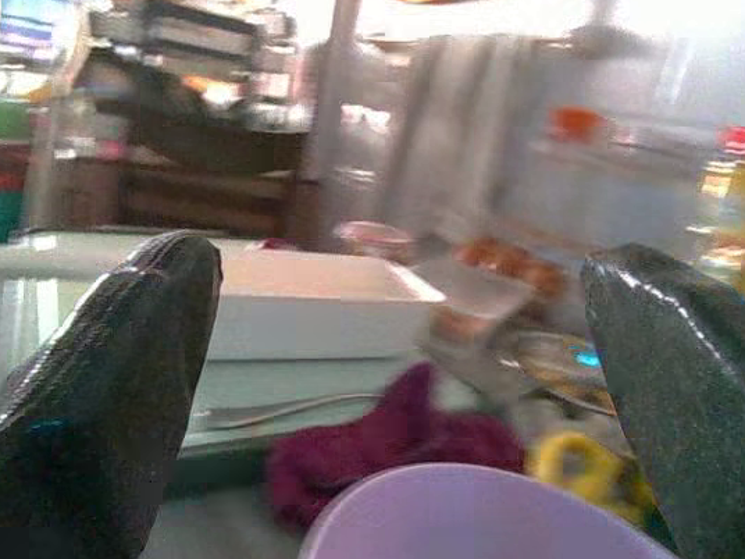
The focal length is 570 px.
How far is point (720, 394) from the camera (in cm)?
6.4
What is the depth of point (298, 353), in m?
0.381
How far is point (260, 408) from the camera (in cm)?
32.1
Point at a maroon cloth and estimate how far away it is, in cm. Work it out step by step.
Position in the image: (314, 463)
Edges: (267, 469), (484, 414)
Size in the image = √((484 − 267)² + (469 − 414)²) = 224 px
True size ≈ 12.4 cm
Depth = focal length × true size / size in the image = 570 × 12.4 / 224 = 31.6 cm
